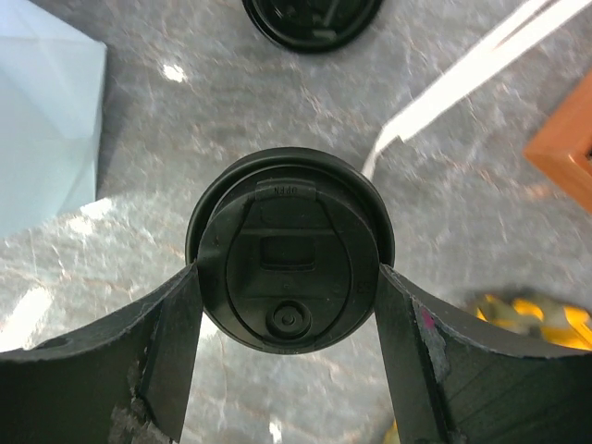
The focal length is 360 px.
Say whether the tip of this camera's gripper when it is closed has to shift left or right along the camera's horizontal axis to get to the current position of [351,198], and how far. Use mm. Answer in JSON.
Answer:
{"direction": "right", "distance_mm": 23}

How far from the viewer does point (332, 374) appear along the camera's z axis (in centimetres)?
30.7

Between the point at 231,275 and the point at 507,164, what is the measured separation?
233 mm

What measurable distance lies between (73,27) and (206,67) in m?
0.090

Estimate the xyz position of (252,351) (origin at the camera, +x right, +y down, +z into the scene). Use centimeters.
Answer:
(-3.4, 10.6, 30.0)

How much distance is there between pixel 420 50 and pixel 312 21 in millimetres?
77

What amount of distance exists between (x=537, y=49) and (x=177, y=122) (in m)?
0.257

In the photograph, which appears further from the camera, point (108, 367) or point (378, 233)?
point (378, 233)

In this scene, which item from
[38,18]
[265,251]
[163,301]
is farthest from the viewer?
[38,18]

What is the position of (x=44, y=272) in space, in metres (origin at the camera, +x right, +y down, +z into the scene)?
(-0.194, 0.038, 0.278)

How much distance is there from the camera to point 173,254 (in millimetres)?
277

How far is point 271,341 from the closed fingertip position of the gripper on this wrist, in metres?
0.030

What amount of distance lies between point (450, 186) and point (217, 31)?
0.199 meters

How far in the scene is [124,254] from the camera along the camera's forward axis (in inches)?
10.87

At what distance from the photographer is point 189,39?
9.48 inches

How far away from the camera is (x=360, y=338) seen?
30.0 centimetres

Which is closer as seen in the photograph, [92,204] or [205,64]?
[205,64]

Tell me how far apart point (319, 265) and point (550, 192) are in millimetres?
235

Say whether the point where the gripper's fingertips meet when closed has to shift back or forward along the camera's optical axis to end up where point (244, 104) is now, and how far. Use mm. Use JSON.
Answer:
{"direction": "forward", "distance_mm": 103}

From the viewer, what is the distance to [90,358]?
0.209 feet

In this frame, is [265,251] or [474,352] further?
[265,251]

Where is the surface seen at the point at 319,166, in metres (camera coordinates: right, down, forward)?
(0.010, -0.021, 0.137)

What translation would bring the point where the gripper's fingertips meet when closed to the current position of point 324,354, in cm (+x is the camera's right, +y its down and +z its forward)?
(2.7, 9.0, 15.4)

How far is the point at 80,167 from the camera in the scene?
0.253 metres

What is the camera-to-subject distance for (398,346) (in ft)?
0.373

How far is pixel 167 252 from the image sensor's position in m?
0.277

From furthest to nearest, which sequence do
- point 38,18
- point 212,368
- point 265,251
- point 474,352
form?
point 212,368 > point 38,18 > point 265,251 > point 474,352
